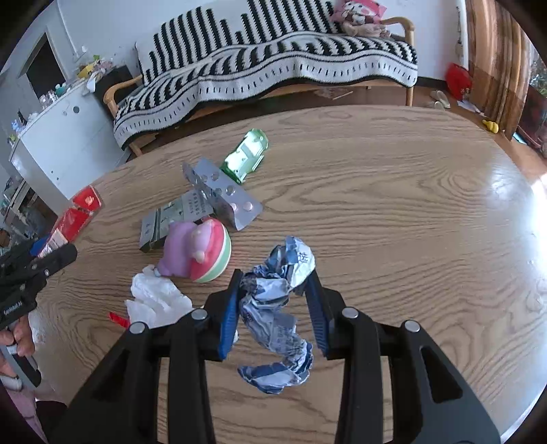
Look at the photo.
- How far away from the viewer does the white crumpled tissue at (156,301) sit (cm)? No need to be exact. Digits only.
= 15
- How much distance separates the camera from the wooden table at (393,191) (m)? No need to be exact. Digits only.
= 0.20
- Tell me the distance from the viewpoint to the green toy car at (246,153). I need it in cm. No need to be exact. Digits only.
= 25
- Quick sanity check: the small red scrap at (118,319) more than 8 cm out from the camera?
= yep
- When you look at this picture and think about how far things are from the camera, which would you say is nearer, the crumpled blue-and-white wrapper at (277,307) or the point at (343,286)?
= crumpled blue-and-white wrapper at (277,307)
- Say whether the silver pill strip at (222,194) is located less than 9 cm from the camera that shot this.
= nope
